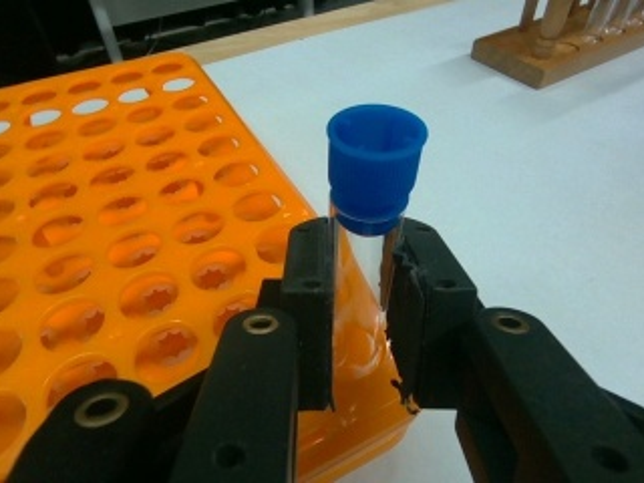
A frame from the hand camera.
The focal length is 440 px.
| viewer distance to pixel (230, 226) | 15.5 centimeters |
| viewer distance to the upright tube @ (365, 252) | 8.1 centimeters |
| viewer distance to pixel (496, 190) | 24.1 centimeters |
| viewer distance to pixel (626, 361) | 16.8 centimeters |
| viewer distance to pixel (333, 137) | 6.8 centimeters |
| viewer distance to pixel (477, 355) | 7.0 centimeters |
